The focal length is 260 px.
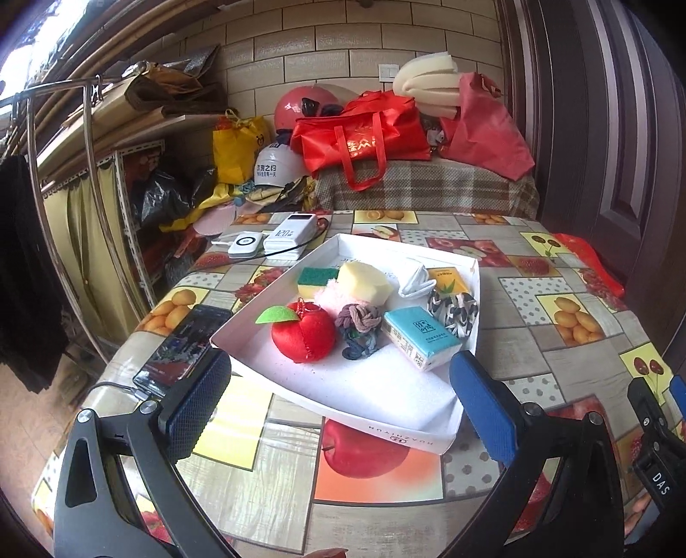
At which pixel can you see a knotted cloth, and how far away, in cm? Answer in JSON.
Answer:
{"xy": [358, 320], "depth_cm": 25.1}

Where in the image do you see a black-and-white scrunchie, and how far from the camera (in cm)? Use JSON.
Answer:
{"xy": [455, 309], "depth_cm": 26.4}

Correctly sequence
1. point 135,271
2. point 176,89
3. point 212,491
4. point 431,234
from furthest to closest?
point 135,271
point 176,89
point 431,234
point 212,491

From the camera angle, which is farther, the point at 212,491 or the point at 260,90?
the point at 260,90

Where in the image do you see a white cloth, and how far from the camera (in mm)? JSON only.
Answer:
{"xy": [414, 279], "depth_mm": 297}

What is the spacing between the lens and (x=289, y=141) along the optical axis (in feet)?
2.658

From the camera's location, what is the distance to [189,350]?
0.276m

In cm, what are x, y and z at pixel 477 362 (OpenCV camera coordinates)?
(5.7, 3.3, 9.4)

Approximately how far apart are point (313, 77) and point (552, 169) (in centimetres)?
96.0

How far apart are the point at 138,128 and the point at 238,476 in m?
0.914

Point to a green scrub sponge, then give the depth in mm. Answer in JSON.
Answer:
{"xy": [317, 279], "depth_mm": 357}

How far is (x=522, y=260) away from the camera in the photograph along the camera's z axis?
1.427ft

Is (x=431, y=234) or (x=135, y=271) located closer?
(x=431, y=234)

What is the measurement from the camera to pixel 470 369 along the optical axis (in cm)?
9.1

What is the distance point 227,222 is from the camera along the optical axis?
835mm

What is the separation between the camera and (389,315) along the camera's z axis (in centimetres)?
26.2

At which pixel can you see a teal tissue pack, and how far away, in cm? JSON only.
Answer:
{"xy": [422, 337], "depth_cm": 23.0}

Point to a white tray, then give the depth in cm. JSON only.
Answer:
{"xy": [386, 386], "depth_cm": 24.2}

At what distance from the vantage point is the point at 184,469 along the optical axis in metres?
0.160

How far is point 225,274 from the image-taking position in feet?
1.448

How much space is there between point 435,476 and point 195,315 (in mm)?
348

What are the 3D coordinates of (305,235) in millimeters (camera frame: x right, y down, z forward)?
(-66, -86, 502)

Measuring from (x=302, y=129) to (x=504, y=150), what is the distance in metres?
0.611
